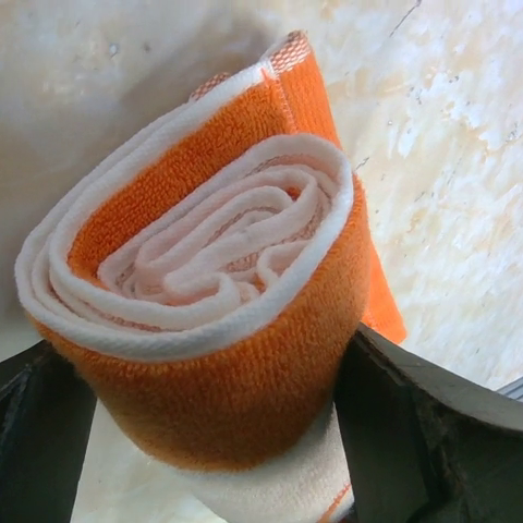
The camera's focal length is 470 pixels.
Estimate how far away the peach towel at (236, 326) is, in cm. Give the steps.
True size ≈ 7.5 cm
Edges: (114, 417), (369, 230)
Size in the image = √((369 − 114)² + (417 − 230)²) = 316 px
Distance = focal length × true size / size in the image = 470 × 7.5 / 316 = 11.2 cm
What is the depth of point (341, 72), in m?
0.167
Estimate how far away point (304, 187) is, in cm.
11.8
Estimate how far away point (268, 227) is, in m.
0.115
